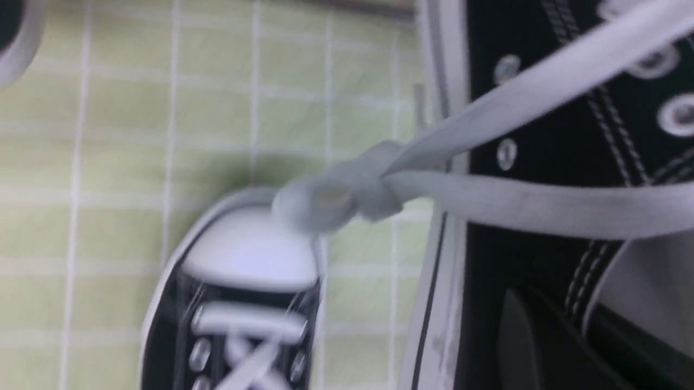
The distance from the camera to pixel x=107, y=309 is 28 cm.
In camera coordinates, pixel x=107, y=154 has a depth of 28 cm.
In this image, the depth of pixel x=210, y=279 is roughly 25 cm.
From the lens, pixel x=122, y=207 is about 28 cm away.
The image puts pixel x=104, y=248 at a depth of 28 cm.
